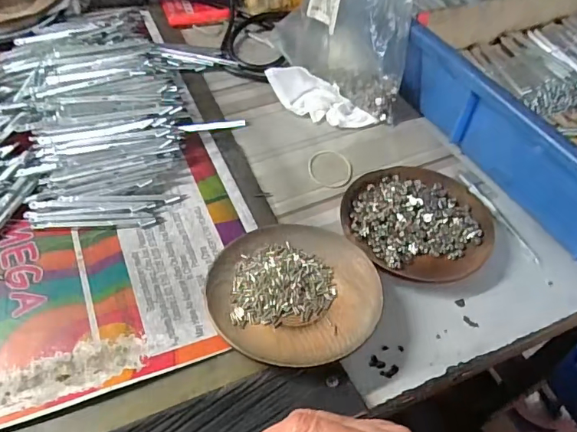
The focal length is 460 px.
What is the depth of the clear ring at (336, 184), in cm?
41.0
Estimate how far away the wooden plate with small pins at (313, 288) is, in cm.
31.4
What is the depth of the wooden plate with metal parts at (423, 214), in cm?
36.4
